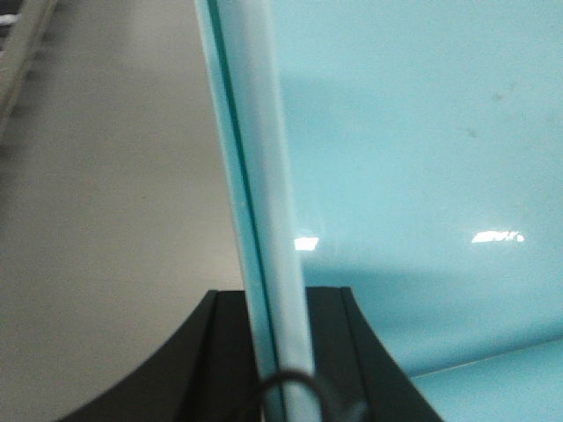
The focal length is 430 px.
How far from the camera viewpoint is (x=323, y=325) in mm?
85

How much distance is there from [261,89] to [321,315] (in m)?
0.047

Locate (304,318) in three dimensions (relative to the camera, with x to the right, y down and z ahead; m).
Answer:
(0.006, 0.023, 0.078)

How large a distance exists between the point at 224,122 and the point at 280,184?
0.059ft

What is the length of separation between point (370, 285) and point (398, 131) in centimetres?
6.1

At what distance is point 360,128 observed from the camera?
0.168 m

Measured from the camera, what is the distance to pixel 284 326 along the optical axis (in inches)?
2.87

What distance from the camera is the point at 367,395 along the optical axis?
6.8 cm

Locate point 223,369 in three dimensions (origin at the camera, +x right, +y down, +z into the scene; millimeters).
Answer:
(-8, 31, 78)

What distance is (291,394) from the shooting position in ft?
0.266

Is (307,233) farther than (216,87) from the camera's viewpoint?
Yes

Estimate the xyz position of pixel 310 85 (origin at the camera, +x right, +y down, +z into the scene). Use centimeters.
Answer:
(1.6, -4.1, 16.7)

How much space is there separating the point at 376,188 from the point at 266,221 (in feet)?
0.331

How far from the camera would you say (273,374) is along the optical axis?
0.254 ft

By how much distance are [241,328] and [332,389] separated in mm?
23

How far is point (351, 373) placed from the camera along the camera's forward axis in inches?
2.92

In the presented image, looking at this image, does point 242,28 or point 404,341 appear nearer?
point 242,28

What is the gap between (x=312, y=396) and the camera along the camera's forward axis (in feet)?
0.257

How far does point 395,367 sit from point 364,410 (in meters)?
0.014

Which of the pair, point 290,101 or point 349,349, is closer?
point 349,349

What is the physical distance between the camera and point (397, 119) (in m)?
0.172
